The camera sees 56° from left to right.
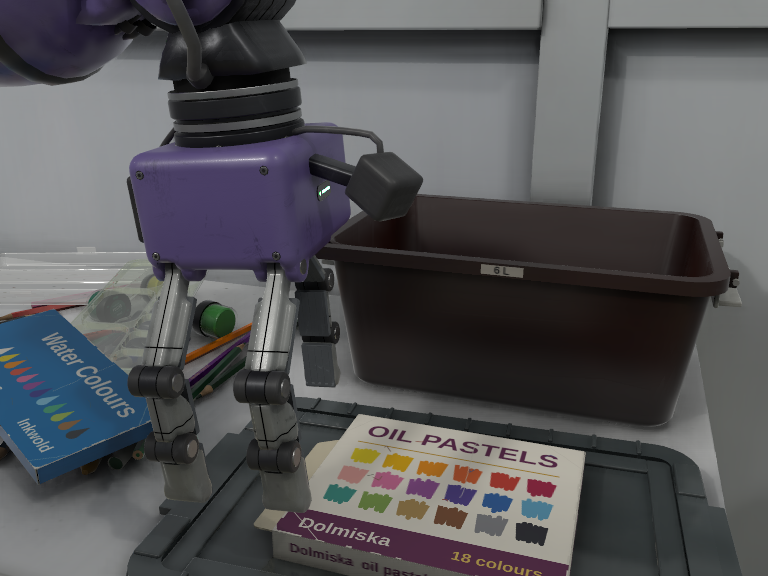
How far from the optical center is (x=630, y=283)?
485mm

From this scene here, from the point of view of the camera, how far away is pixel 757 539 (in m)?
0.787

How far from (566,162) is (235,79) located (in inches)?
17.35

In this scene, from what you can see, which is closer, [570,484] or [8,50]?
[8,50]

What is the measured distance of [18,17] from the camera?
322mm

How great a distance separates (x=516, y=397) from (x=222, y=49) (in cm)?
35.5

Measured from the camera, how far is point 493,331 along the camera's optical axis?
54.4 centimetres

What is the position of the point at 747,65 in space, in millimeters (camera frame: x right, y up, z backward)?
(326, 200, -650)

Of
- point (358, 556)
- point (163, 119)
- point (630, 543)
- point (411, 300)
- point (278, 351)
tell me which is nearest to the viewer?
point (278, 351)

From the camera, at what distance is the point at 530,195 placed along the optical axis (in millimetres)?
714

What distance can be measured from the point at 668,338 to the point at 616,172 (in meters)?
0.262

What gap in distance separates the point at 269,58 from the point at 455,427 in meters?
0.292

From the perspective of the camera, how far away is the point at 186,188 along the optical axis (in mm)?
327

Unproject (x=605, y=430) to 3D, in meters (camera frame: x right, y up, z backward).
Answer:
(0.164, -0.106, -0.538)

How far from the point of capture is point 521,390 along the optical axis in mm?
557

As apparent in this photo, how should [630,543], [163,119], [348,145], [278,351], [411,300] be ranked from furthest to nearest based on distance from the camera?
[163,119], [348,145], [411,300], [630,543], [278,351]

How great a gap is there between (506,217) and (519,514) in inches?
14.24

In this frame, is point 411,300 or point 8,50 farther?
point 411,300

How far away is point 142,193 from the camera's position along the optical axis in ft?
1.096

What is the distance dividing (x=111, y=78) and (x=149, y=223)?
608 mm

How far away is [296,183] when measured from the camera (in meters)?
0.326

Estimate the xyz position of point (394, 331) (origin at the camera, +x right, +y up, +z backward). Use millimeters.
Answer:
(8, -34, -572)

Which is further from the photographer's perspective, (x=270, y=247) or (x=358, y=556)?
(x=358, y=556)
